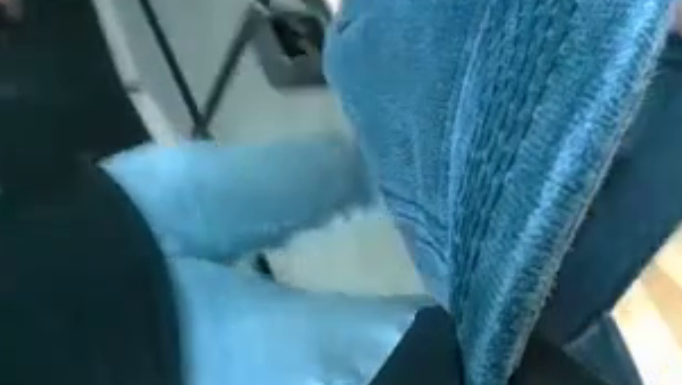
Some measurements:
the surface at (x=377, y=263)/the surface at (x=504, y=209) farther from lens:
the surface at (x=377, y=263)
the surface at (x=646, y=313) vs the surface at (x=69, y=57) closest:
the surface at (x=646, y=313)
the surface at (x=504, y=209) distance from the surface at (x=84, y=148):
2.82m
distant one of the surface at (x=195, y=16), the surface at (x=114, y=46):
the surface at (x=114, y=46)
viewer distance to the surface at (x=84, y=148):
2.75m
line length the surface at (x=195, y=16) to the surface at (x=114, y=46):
0.66m
